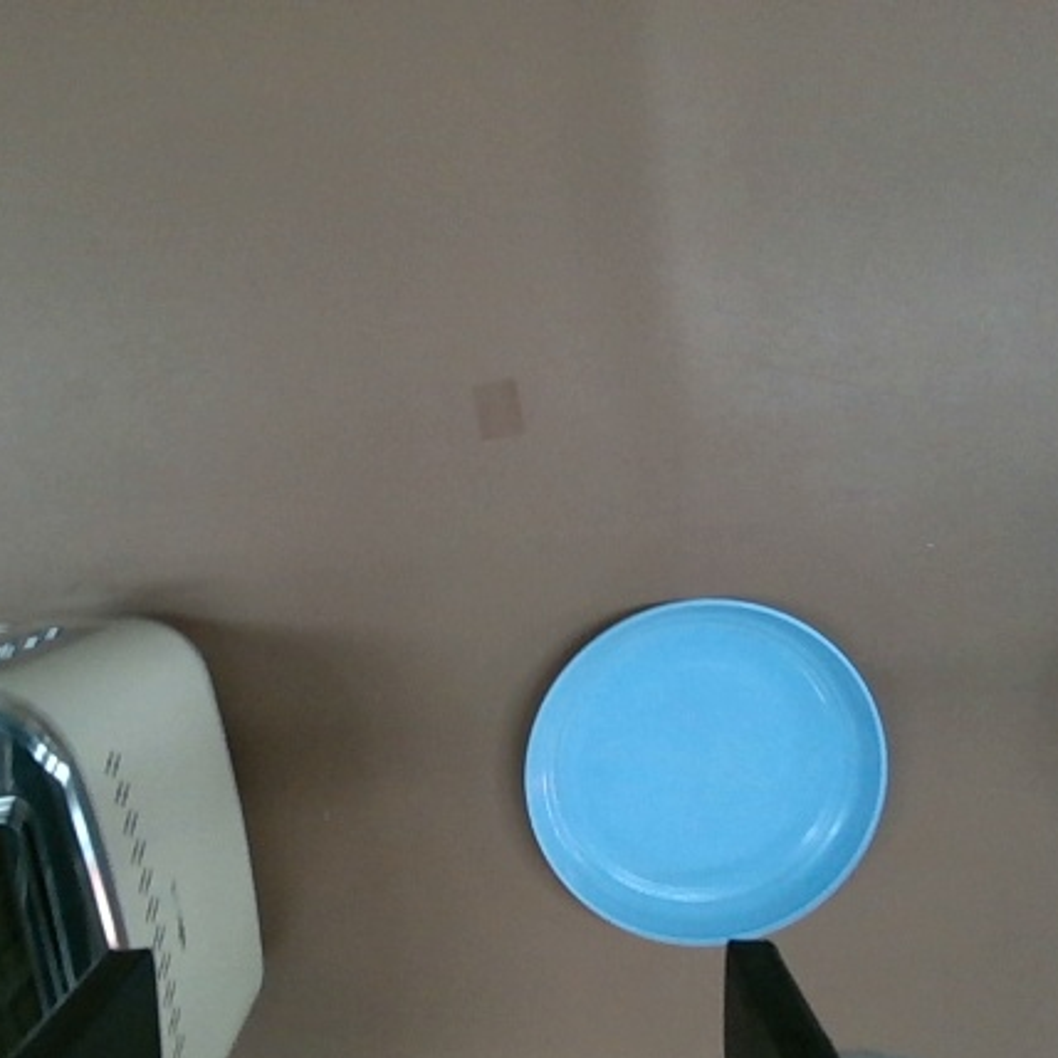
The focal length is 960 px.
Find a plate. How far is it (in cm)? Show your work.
Location: (708, 747)
Edge pixels: (525, 771), (886, 771)
Apparent size = 886 - 525 = 361 px
True size ~ 19.9 cm
Depth = focal length * true size / apparent size = 960 * 19.9 / 361 = 52.9 cm
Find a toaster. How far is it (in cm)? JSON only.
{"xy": [33, 784], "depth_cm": 36.0}
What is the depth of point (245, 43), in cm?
48.5
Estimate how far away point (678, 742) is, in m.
0.538
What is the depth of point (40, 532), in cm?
52.6
